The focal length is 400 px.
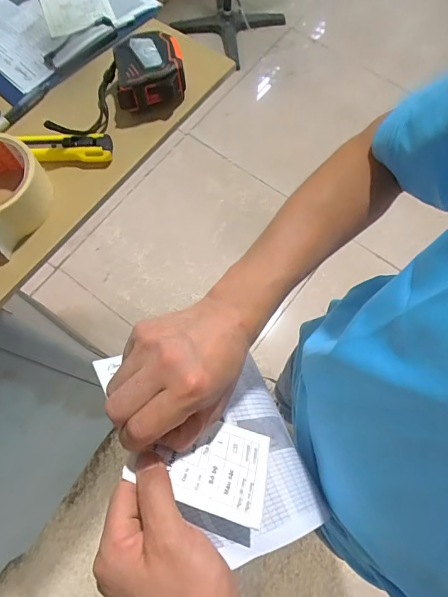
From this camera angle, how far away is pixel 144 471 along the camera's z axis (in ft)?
0.910

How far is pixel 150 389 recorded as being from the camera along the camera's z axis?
0.867 feet

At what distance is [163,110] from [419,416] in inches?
15.48

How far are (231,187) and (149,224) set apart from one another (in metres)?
0.358

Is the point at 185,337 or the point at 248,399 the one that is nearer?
the point at 185,337

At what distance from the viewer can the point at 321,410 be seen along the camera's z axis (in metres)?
0.409

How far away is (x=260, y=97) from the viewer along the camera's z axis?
1.784m

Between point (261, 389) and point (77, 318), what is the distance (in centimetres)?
110.9

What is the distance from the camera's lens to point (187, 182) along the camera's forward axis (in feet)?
5.217

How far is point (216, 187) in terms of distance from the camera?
62.22 inches

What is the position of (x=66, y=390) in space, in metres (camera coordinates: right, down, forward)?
(-0.319, 0.188, 0.807)

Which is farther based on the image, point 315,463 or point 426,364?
point 315,463

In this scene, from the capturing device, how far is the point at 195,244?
154.5cm

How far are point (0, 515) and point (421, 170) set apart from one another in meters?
1.404

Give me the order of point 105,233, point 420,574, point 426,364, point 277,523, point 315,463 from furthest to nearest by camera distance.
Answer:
point 105,233, point 315,463, point 277,523, point 420,574, point 426,364

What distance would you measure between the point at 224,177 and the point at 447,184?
1.356 meters

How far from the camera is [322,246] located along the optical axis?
1.190 ft

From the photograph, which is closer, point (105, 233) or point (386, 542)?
point (386, 542)

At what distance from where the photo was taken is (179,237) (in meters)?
1.558

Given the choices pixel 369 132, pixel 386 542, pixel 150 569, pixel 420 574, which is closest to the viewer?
pixel 150 569

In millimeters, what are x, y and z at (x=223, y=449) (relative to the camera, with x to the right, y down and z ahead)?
(0, 123, 323)

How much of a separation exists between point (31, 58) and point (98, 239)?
1096 millimetres

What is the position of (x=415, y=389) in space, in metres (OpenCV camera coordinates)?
(0.128, 0.061, 0.266)
